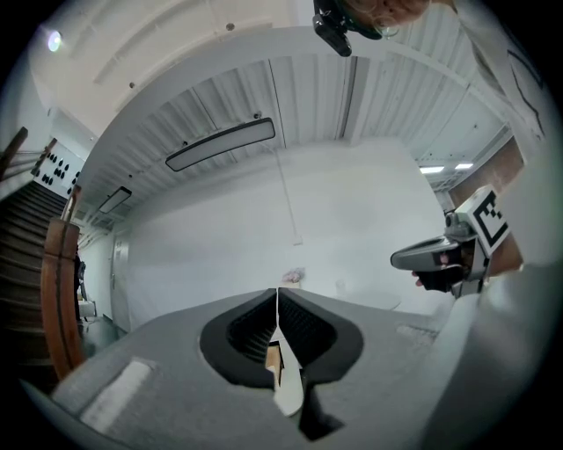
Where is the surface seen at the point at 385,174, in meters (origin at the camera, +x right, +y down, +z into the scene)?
(1.376, -0.638, 1.392)

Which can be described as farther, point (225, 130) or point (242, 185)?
point (242, 185)

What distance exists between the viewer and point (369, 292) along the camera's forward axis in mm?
1010

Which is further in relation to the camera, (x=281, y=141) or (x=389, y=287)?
(x=281, y=141)

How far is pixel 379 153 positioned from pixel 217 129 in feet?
7.152

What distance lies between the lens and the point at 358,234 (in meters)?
1.216

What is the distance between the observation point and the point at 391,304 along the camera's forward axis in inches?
36.01

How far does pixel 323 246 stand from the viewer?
4.060 ft

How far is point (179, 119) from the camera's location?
101.4 cm

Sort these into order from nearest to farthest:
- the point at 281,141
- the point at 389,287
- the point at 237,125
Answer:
the point at 389,287, the point at 237,125, the point at 281,141

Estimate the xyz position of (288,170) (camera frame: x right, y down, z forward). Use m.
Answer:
(0.113, -0.682, 1.615)

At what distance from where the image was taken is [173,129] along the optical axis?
108.6cm

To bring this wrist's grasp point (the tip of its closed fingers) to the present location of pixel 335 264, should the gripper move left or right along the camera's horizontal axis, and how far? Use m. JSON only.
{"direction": "right", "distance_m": 0.520}

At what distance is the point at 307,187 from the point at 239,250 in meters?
1.033

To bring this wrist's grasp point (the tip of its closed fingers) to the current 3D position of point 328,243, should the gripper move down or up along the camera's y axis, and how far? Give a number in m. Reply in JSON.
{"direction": "down", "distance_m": 0.135}

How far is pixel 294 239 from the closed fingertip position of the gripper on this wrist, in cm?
121.2

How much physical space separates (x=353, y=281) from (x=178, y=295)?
6.476 feet

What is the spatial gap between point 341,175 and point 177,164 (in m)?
1.907

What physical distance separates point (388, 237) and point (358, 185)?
2.201 feet

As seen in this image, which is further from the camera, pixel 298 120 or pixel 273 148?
pixel 273 148

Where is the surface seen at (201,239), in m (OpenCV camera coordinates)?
(-0.956, 0.194, 1.488)

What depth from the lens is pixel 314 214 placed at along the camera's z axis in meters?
1.366

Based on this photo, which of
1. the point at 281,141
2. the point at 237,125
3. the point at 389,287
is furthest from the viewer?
the point at 281,141

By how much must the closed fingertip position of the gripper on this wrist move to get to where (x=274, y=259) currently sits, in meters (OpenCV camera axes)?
(-0.050, 0.300, 1.161)

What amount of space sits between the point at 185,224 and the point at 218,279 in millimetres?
932

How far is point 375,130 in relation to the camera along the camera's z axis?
155.0cm

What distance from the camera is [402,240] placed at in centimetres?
110.3
